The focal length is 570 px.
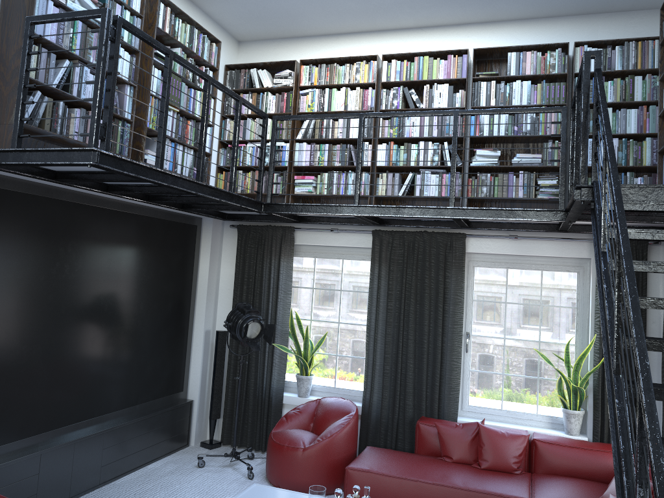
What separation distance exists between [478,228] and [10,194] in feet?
13.0

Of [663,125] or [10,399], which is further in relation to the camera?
[663,125]

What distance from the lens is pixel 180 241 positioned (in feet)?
19.4

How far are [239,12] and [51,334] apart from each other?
361cm

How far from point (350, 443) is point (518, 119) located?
10.9ft

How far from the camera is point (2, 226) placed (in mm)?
3925

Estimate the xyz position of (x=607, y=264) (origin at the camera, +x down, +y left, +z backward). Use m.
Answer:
(0.19, -1.34, -2.78)

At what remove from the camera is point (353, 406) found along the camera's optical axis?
539 centimetres

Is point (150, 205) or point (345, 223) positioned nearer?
point (150, 205)

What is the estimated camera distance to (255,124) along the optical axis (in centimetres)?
624

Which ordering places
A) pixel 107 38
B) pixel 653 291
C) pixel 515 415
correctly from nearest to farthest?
pixel 107 38 → pixel 653 291 → pixel 515 415

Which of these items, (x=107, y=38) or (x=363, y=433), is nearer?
(x=107, y=38)

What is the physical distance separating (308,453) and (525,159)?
325 cm

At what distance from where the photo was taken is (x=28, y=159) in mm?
3422

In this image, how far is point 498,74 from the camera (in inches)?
215

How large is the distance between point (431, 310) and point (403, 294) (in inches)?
12.2

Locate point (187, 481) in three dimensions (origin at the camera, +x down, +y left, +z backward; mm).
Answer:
(2255, 1274, -5072)

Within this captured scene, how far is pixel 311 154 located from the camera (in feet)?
19.6

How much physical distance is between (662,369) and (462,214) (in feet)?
6.78

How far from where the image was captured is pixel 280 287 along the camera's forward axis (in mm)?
6151

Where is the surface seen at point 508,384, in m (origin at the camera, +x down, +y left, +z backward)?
(1.52, -1.70, -5.51)

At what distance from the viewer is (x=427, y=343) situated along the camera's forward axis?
18.2 feet

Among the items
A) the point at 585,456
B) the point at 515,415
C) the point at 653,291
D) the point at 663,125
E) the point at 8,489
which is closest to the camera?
the point at 8,489
